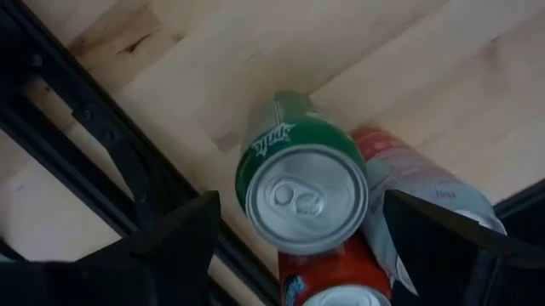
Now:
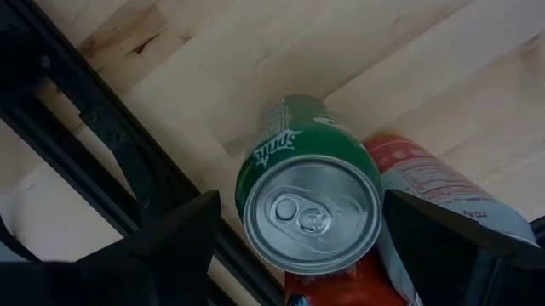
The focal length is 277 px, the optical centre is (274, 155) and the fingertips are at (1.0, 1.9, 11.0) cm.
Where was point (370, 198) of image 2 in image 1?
[357, 182]
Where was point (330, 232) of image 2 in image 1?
[323, 214]
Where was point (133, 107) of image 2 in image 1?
[125, 106]
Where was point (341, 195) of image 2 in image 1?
[331, 180]
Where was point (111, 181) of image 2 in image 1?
[105, 179]
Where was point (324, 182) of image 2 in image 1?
[317, 170]
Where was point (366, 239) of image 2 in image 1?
[354, 218]
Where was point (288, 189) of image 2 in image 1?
[285, 176]
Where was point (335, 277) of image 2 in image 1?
[326, 257]
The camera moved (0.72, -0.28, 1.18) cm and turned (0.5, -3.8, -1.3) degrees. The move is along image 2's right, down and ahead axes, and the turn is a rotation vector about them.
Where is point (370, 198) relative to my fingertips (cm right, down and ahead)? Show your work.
Same point in image 1: (357, 182)
Lens distortion: small
Without the rotation = (357, 182) rotated by (-0.5, 3.8, 1.3) degrees = (377, 187)
Shift in y = 187 - 198 = -11 px
Pixels from centre = 187 - 155 = 32 px
Depth = (focal length * move down - pixels from centre * move ahead) / shift = (277 * (-0.28) - 32 * 1.18) / (-11) = (-77.56 - 37.76) / (-11) = -115.32 / (-11) = 10.5 cm
Right of the camera = (x - centre x) * depth / focal length = (370 - 274) * 10.5 / 277 = 3.6 cm
Down from the camera = (y - centre y) * depth / focal length = (198 - 155) * 10.5 / 277 = 1.6 cm
From the fingertips = (right, down, depth) - fingertips = (3.6, 1.6, 10.5) - (1.0, 1.9, 11.0) = (2.6, -0.3, -0.5) cm
Is that point where the fingertips would close? maybe
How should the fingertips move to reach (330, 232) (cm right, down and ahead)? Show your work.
Same point in image 1: (323, 214)
Lens distortion: small
Without the rotation = (323, 214) rotated by (-0.5, 3.8, 1.3) degrees = (341, 219)
Shift in y = 219 - 232 = -13 px
Pixels from centre = 219 - 155 = 64 px
Depth = (focal length * move down - pixels from centre * move ahead) / shift = (277 * (-0.28) - 64 * 1.18) / (-13) = (-77.56 - 75.52) / (-13) = -153.08 / (-13) = 11.8 cm
Right of the camera = (x - centre x) * depth / focal length = (330 - 274) * 11.8 / 277 = 2.4 cm
Down from the camera = (y - centre y) * depth / focal length = (232 - 155) * 11.8 / 277 = 3.3 cm
From the fingertips = (right, down, depth) - fingertips = (2.4, 3.3, 11.8) - (1.0, 1.9, 11.0) = (1.4, 1.4, 0.8) cm
Is that point where the fingertips would close? maybe
